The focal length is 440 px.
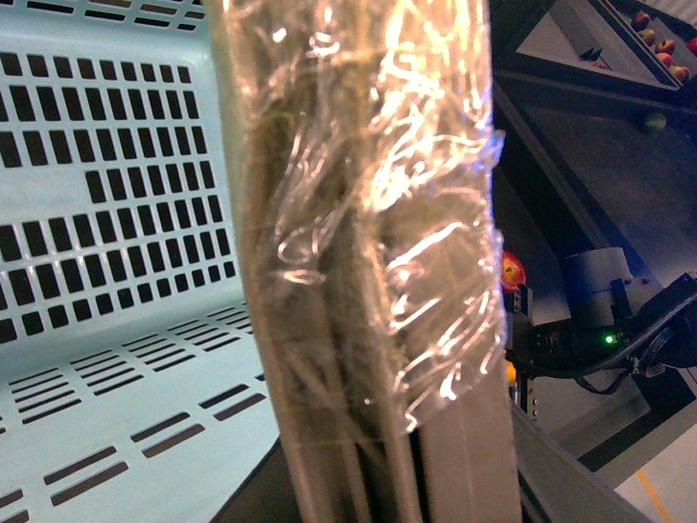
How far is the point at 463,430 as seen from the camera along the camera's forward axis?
0.223ft

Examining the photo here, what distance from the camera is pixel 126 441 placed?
202 millimetres

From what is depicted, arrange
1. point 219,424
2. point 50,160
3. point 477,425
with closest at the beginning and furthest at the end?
point 477,425 → point 219,424 → point 50,160

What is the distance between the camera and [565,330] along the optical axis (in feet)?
1.306

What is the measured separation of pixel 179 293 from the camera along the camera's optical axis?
32.9cm

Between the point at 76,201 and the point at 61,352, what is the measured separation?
0.100 metres

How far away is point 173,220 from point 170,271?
0.126 ft

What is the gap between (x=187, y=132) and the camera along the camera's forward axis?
1.072ft

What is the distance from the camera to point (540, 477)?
68 mm

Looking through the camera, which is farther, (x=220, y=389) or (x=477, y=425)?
(x=220, y=389)

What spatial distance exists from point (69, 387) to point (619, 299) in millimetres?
405

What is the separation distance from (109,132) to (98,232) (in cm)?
6.9

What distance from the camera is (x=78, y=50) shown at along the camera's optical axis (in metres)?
0.280

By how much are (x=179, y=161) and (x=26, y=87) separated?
9.8 centimetres

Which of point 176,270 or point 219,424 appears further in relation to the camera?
point 176,270

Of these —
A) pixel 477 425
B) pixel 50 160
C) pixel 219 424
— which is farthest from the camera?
pixel 50 160

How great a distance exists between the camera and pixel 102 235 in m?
0.296

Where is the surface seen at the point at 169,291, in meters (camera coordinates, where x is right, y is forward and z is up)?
(-0.134, 0.325, -0.018)

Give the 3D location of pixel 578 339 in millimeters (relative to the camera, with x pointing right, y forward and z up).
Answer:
(201, 376, -63)

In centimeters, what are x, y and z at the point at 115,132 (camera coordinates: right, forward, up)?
(-15.9, 29.6, 9.3)

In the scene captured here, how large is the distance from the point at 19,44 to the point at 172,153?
0.104 metres

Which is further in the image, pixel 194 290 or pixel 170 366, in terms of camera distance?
pixel 194 290

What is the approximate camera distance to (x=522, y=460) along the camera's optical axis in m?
0.072
